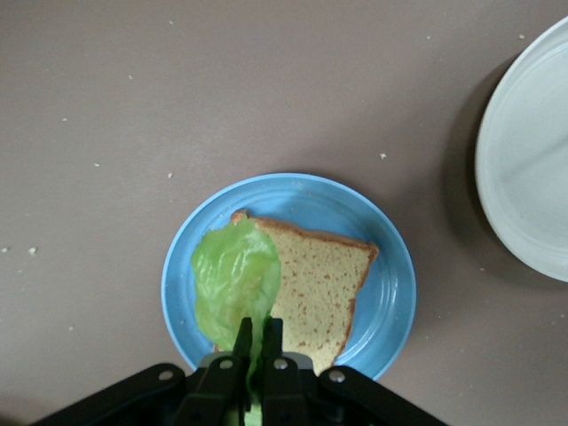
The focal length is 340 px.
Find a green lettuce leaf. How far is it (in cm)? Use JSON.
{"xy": [234, 273], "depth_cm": 17.0}
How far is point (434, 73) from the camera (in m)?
0.258
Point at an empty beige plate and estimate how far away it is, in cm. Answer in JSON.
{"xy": [532, 160], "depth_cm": 25.8}
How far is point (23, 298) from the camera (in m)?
0.309
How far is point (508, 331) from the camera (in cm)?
29.3
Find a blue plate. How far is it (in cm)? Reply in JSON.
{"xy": [390, 284], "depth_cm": 27.1}
